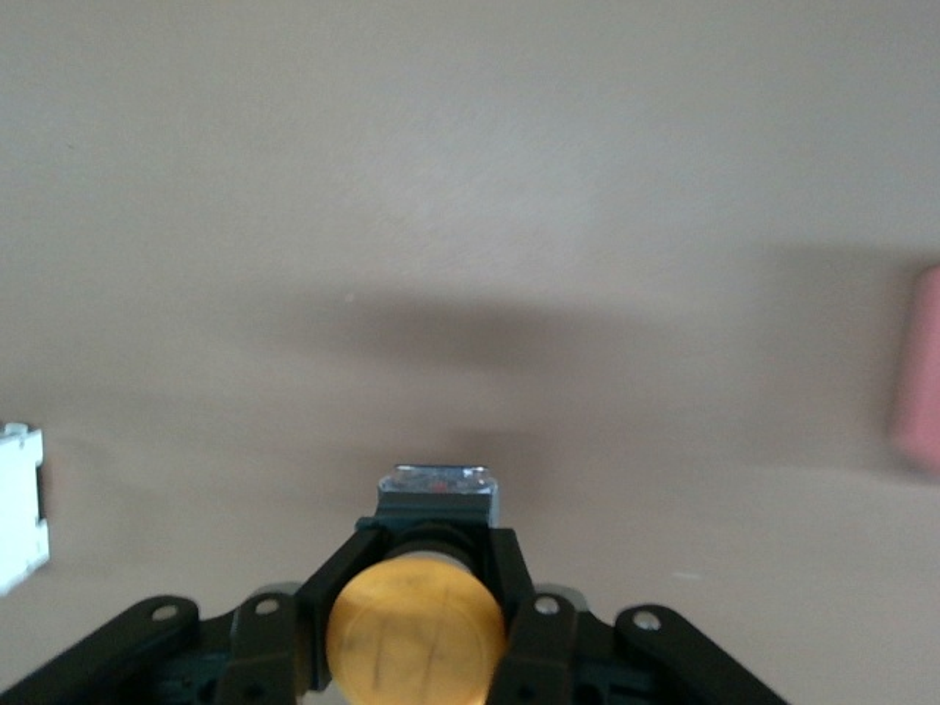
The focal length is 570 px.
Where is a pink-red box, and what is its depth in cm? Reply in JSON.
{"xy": [917, 367], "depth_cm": 27.7}
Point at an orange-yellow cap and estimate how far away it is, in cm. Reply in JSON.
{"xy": [416, 632], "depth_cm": 11.8}
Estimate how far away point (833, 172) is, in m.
0.264
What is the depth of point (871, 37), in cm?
25.3
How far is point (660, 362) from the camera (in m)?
0.283
